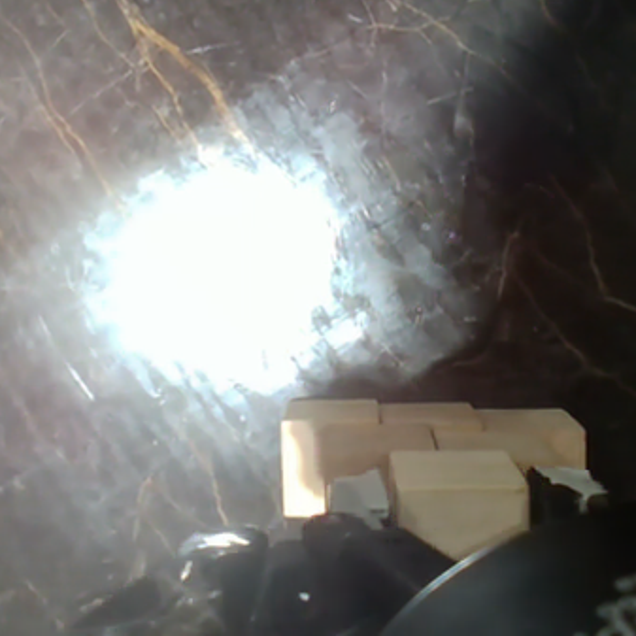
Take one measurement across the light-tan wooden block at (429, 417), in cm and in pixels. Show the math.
Actual size ≈ 2.9 cm
Edge pixels: (382, 417), (480, 417)
Apparent size = 480 - 382 = 98 px
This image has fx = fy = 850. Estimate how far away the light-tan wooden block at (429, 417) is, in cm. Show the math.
Distance = focal length × actual size / apparent size = 850 × 2.9 / 98 = 25.2 cm
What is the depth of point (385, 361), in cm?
28.1
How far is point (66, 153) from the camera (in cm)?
28.1
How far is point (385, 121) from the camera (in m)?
0.274
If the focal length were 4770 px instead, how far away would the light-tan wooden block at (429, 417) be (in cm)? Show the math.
Distance = focal length × actual size / apparent size = 4770 × 2.9 / 98 = 141.2 cm
